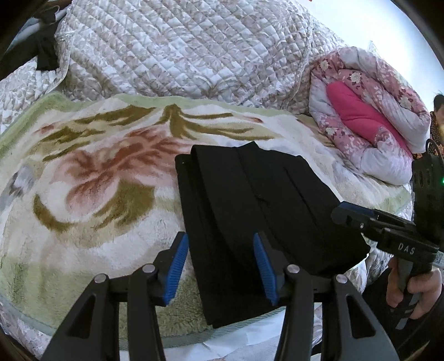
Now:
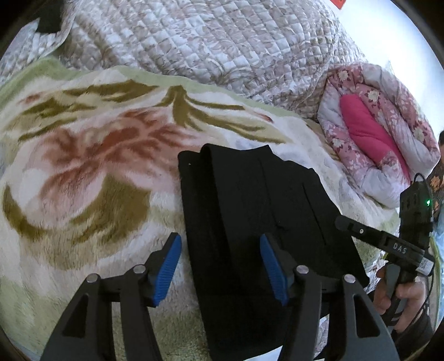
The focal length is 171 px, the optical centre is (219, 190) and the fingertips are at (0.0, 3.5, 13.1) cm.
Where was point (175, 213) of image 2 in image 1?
[174, 200]
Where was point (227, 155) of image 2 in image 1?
[211, 151]
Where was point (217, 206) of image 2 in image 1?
[206, 191]
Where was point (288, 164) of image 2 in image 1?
[272, 154]
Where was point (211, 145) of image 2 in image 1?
[196, 145]
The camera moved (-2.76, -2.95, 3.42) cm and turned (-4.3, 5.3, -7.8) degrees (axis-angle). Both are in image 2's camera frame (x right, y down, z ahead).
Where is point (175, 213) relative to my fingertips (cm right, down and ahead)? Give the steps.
Match in image 1: (174, 200)
Lens distortion: small
With the camera's turn undone = (174, 200) rotated by (4.3, -5.3, 7.8) degrees = (157, 180)
Parallax in y = 180 - 213 = -33 px
Pixels from centre = 180 - 190 = -10 px
Depth = (focal length × move down - pixels from centre × move ahead) / parallax = (171 × (-2.95) - (-10) × 3.42) / (-33) = (-504.45 - (-34.2)) / (-33) = -470.25 / (-33) = 14.2 cm
Right of the camera = (x - centre x) × depth / focal length = (175 - 219) × 14.2 / 171 = -3.7 cm
Down from the camera = (y - centre y) × depth / focal length = (213 - 190) × 14.2 / 171 = 1.9 cm
Offset = (right, down, depth) - fingertips = (-3.7, 1.9, 14.2) - (0.0, 3.5, 13.1) = (-3.7, -1.6, 1.1) cm
Is that point where the fingertips would close? no
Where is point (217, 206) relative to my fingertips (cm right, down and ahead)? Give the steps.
Match in image 1: (206, 191)
Lens distortion: small
With the camera's turn undone = (206, 191) rotated by (4.3, -5.3, 7.8) degrees = (191, 175)
Parallax in y = 175 - 206 = -31 px
Pixels from centre = 175 - 190 = -15 px
Depth = (focal length × move down - pixels from centre × move ahead) / parallax = (171 × (-2.95) - (-15) × 3.42) / (-31) = (-504.45 - (-51.3)) / (-31) = -453.15 / (-31) = 14.6 cm
Right of the camera = (x - centre x) × depth / focal length = (217 - 219) × 14.6 / 171 = -0.2 cm
Down from the camera = (y - centre y) × depth / focal length = (206 - 190) × 14.6 / 171 = 1.4 cm
Offset = (right, down, depth) - fingertips = (-0.2, 1.4, 14.6) - (0.0, 3.5, 13.1) = (-0.2, -2.1, 1.5) cm
Is that point where the fingertips would close? no
